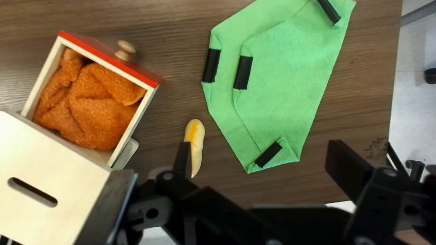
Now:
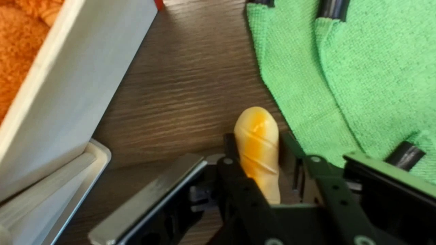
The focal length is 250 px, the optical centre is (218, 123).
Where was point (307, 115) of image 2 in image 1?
[230, 129]
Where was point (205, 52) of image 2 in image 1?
[183, 99]
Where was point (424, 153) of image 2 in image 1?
[282, 147]
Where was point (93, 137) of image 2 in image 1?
[130, 136]
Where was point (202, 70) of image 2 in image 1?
[182, 107]
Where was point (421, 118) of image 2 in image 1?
[283, 131]
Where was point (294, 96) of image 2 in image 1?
[224, 120]
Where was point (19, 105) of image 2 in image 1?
[122, 139]
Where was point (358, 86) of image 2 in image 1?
[253, 117]
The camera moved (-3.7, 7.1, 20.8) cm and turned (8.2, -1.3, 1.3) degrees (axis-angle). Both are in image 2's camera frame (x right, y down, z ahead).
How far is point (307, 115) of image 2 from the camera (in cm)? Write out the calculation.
In image 1: (230, 129)
Lens distortion: small
Corrected for the turn = (230, 129) rotated by (-8.2, 1.3, -1.3) degrees = (236, 165)
Disparity in x = 236 - 307 = -71 px
Pixels from centre = 236 - 218 = 18 px
Depth = (focal length * move right - pixels from centre * move ahead) / disparity = (250 * (-3.7) - 18 * 20.8) / (-71) = (-925 - 374.4) / (-71) = -1299.4 / (-71) = 18.3 cm
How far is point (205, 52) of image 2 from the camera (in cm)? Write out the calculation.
In image 1: (183, 99)
Lens distortion: small
Corrected for the turn = (183, 99) rotated by (-8.2, 1.3, -1.3) degrees = (189, 136)
Disparity in y = 136 - 52 = 84 px
Pixels from centre = 136 - 123 = 13 px
Depth = (focal length * move down - pixels from centre * move ahead) / disparity = (250 * 7.1 - 13 * 20.8) / 84 = (1775 - 270.4) / 84 = 1504.6 / 84 = 17.9 cm
